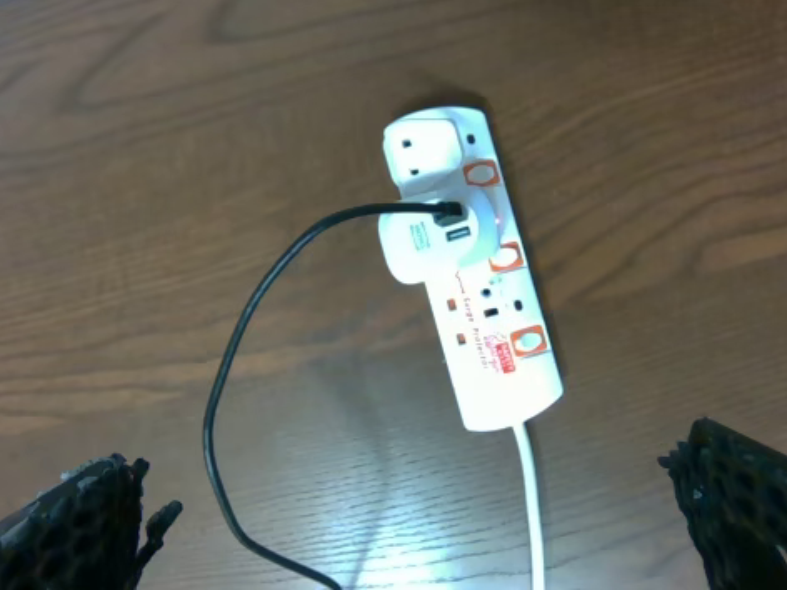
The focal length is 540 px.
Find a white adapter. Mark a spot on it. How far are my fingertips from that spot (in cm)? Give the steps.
Where the fingertips would meet: at (387, 486), depth ~ 9.5 cm
White adapter: at (462, 255), depth ~ 30.8 cm
Ahead = object depth - fingertip depth = 30.8 - 9.5 = 21.3 cm
Right of the fingertips ~ 4.2 cm
Down from the fingertips ~ -5.3 cm
Straight-line distance = sqrt(ahead**2 + right**2 + down**2) = sqrt(21.3**2 + 4.2**2 + (-5.3)**2) = 22.3 cm
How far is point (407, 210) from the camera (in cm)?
29.7
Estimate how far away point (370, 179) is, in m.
0.38
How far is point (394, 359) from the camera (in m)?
0.37
